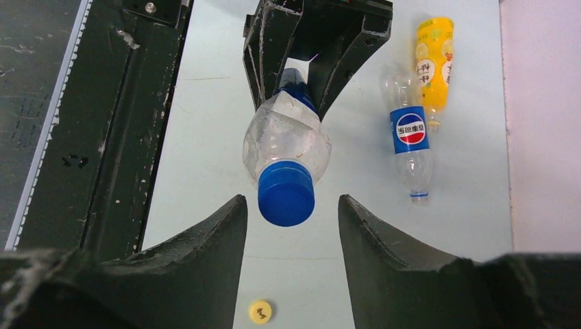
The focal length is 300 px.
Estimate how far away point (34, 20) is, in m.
0.36
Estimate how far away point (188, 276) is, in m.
0.07
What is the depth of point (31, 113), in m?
0.35
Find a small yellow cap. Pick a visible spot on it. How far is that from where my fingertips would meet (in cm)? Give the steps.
Where the fingertips would meet: at (291, 200), depth ≈ 14.9 cm
Small yellow cap: at (260, 312), depth ≈ 40.3 cm
Ahead = object depth - fingertip depth = 40.3 - 14.9 = 25.4 cm
Right of the fingertips ≈ -4.4 cm
Down from the fingertips ≈ 18.4 cm
Total distance = √(ahead² + right² + down²) = √(25.4² + (-4.4)² + 18.4²) = 31.7 cm
